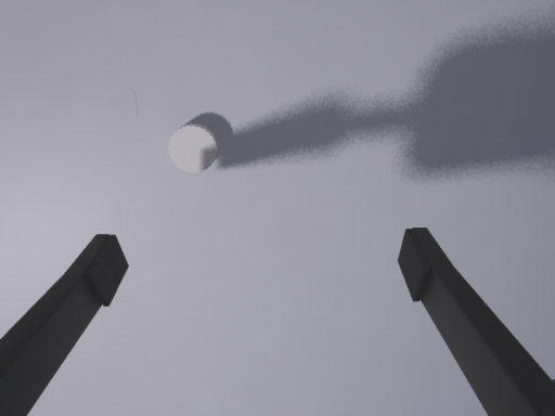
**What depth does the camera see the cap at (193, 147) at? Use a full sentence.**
From the viewpoint of this photo, the cap at (193, 147) is 16.2 cm away.

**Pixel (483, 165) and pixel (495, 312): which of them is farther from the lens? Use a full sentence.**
Checking pixel (483, 165) against pixel (495, 312), the farther from the camera turns out to be pixel (495, 312).

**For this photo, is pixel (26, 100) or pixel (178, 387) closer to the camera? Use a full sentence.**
Comparing pixel (26, 100) and pixel (178, 387), the smaller distance from the camera belongs to pixel (26, 100).

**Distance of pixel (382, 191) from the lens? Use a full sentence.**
The camera is separated from pixel (382, 191) by 19.7 cm.

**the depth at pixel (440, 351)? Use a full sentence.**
The distance from the camera to pixel (440, 351) is 24.6 cm.

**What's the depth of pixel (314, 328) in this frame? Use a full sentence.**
In this image, the depth of pixel (314, 328) is roughly 22.3 cm.

